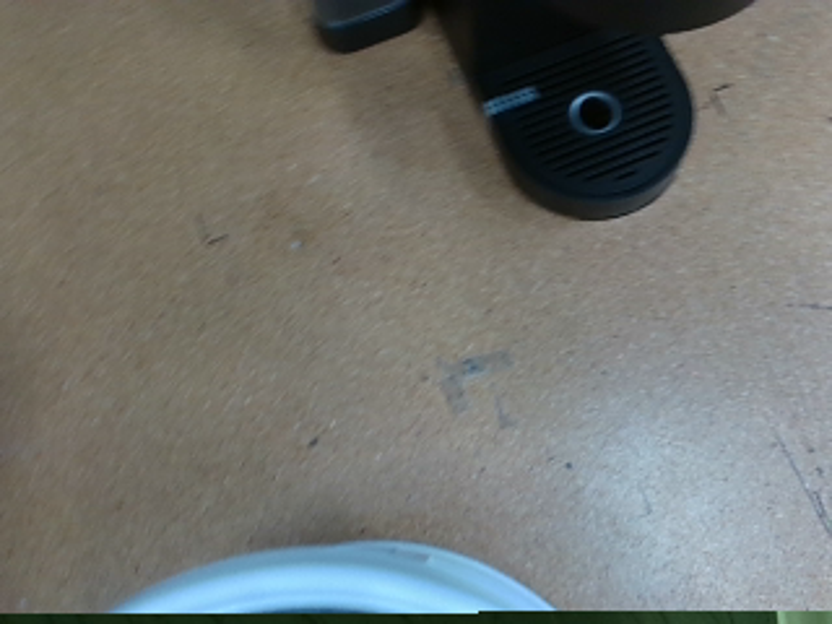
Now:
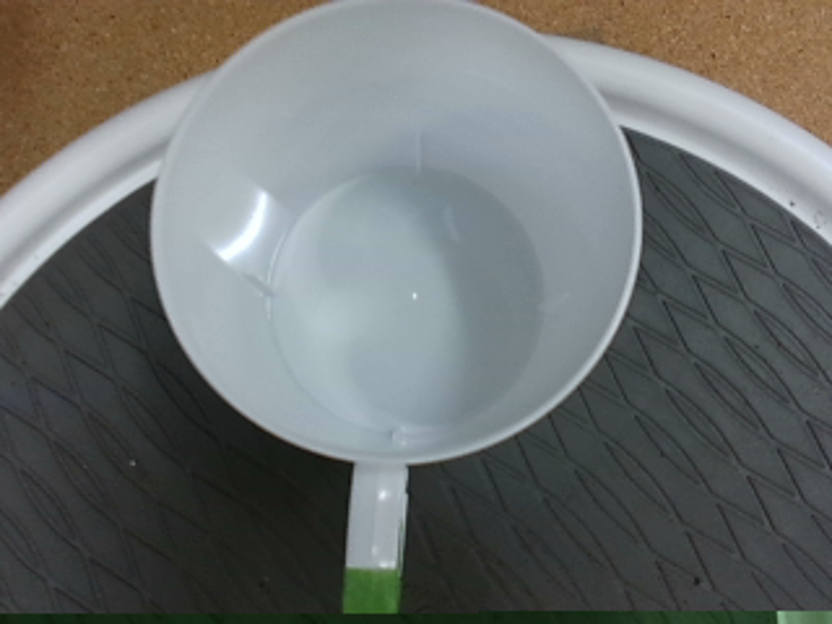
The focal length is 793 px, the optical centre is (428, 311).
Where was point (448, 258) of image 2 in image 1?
out of view
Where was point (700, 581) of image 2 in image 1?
out of view
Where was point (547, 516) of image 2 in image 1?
out of view
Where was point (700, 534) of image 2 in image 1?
out of view
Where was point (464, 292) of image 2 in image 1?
out of view
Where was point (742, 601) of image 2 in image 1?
out of view
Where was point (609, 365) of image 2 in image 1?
out of view
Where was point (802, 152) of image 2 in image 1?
out of view
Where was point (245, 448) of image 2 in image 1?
out of view
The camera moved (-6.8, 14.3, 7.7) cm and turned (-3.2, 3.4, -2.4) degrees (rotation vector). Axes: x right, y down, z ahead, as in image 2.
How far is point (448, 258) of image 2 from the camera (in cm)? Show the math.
Same point in image 1: out of view, so can't triangulate
Depth ≈ 18.9 cm
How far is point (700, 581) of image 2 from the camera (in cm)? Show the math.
Same point in image 1: out of view, so can't triangulate
Depth ≈ 18.4 cm
